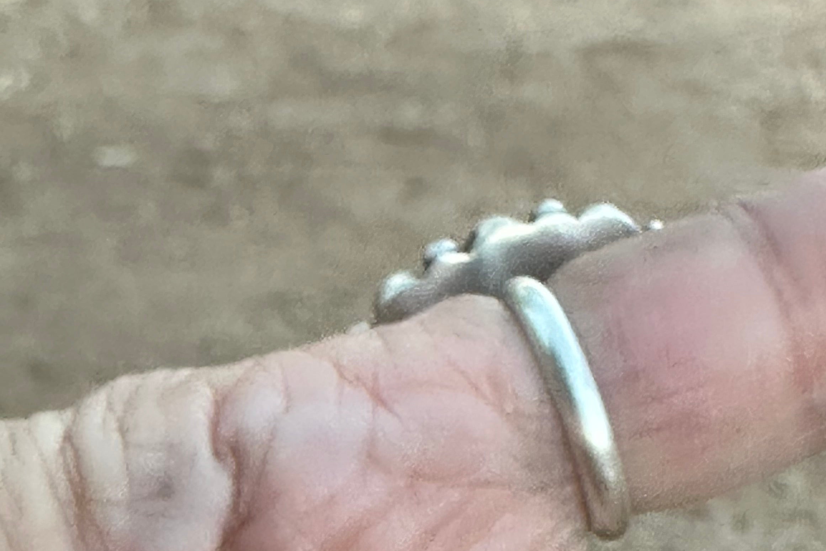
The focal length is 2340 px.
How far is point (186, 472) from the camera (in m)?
0.156
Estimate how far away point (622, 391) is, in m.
0.163
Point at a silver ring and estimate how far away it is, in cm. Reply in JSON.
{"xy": [543, 323], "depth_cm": 16.3}
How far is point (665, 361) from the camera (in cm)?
16.3
